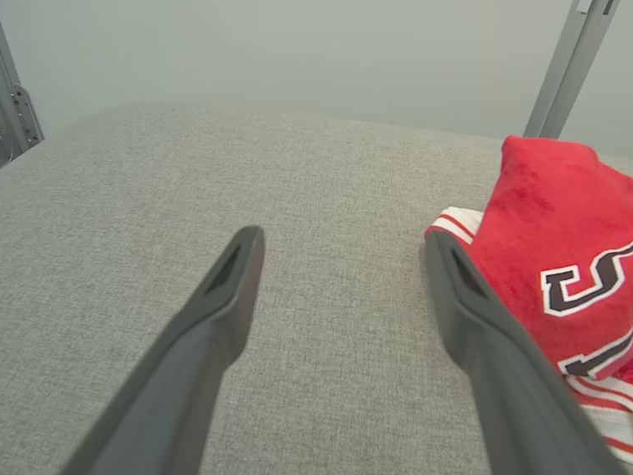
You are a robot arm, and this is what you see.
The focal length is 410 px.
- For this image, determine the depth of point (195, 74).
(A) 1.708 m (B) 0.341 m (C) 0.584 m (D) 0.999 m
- C
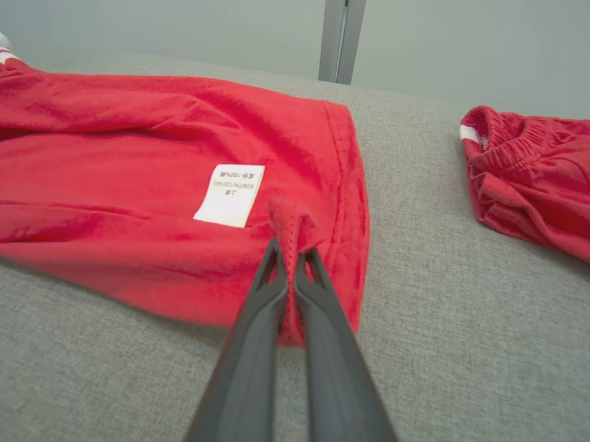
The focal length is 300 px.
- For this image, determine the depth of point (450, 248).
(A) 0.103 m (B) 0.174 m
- B
